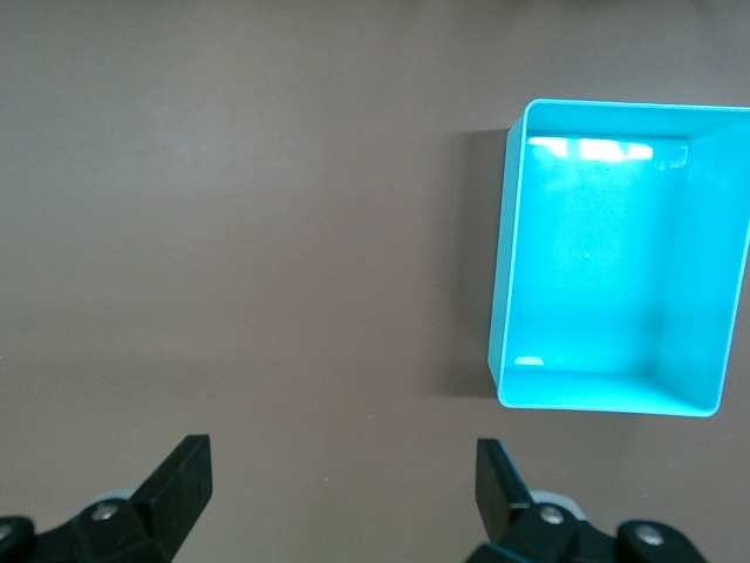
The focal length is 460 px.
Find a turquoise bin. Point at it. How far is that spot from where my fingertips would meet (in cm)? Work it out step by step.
Where the fingertips would meet: at (347, 448), depth ≈ 16.4 cm
Turquoise bin: at (626, 210), depth ≈ 55.1 cm
Ahead = object depth - fingertip depth = 55.1 - 16.4 = 38.7 cm
Right of the fingertips ≈ 31.5 cm
Down from the fingertips ≈ -14.9 cm
Distance = sqrt(ahead^2 + right^2 + down^2) = sqrt(38.7^2 + 31.5^2 + (-14.9)^2) = 52.1 cm
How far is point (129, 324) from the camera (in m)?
0.59
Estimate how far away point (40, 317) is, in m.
0.59
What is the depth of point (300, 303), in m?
0.58
